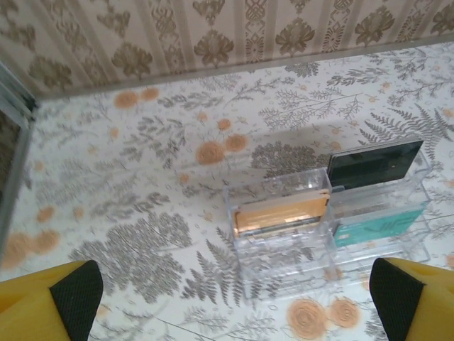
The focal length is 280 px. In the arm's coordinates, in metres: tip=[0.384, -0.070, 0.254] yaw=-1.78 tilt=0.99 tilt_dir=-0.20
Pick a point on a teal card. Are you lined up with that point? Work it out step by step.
Teal card: pixel (393, 225)
Going straight down, the gripper lands at: (240, 315)
Error right in the image ≈ 0.161 m
Error up in the image ≈ 0.077 m
Image right, in the arm's axes = (cos(yaw), sin(yaw)) = (cos(-1.78), sin(-1.78)) = (-0.208, -0.978)
Image up, in the arm's axes = (-sin(yaw), cos(yaw)) = (0.978, -0.208)
Move = error right × image right + error up × image up = 0.161 × (-0.208, -0.978) + 0.077 × (0.978, -0.208) = (0.042, -0.173) m
Target = tip + move = (0.384, -0.070) + (0.042, -0.173) = (0.426, -0.243) m
Length of the move = √(0.042² + (-0.173)²) = 0.178 m
Lined up (within 0.02 m)? 0.178 ≥ 0.02, so no
